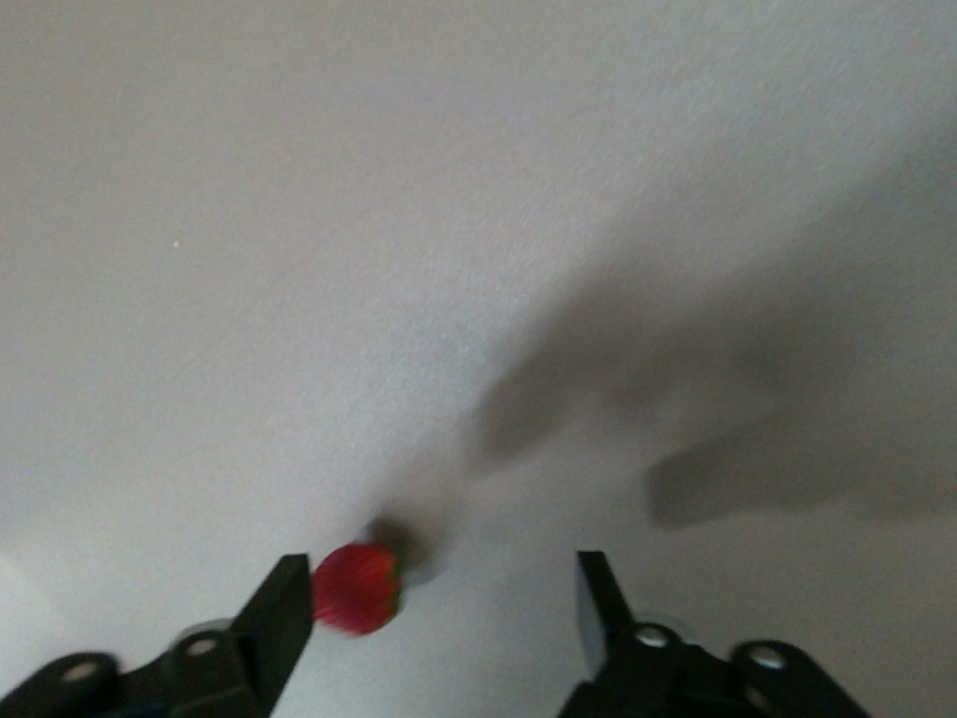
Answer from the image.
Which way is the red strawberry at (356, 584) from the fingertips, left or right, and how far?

Just about 2.9cm left.

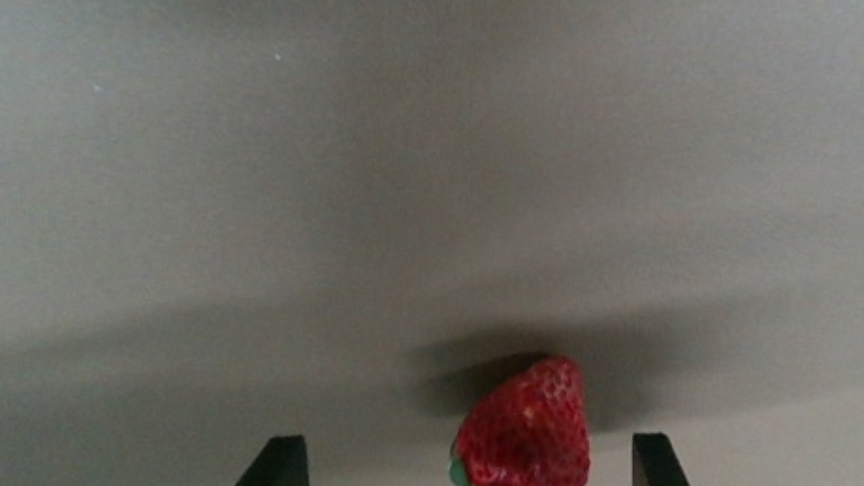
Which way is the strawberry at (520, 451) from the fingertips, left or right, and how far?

Just about 1.1cm right.

